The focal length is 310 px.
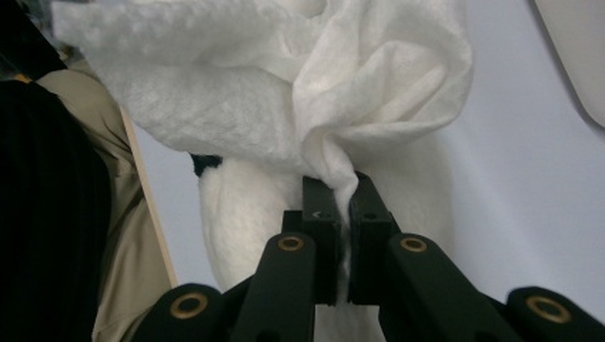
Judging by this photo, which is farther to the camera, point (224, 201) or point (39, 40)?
point (39, 40)

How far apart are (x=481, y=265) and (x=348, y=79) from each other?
17.4 cm

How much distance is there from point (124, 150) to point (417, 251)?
1.305 feet

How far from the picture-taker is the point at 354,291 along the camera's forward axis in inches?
3.15

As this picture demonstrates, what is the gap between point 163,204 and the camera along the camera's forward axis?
0.23 metres

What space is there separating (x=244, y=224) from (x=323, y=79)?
0.187ft

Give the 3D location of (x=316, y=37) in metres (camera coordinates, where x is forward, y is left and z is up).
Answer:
(0.093, -0.004, 0.040)

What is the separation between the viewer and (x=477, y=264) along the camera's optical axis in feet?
0.65

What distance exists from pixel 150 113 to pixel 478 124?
0.22 metres

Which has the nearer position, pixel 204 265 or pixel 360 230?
pixel 360 230

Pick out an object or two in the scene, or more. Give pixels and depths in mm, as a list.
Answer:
- wipe (286,86): 98 mm
- white fur (243,214): 111 mm

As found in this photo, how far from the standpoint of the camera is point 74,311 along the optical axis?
11.97 inches

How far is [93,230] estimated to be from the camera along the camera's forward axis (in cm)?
32.3

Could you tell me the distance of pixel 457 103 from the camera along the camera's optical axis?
8.7cm

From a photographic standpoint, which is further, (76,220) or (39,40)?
(39,40)

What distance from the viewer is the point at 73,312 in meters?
0.30

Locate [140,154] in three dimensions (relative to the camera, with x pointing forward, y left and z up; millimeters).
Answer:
(245, 128, 13)

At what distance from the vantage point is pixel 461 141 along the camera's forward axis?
0.732ft
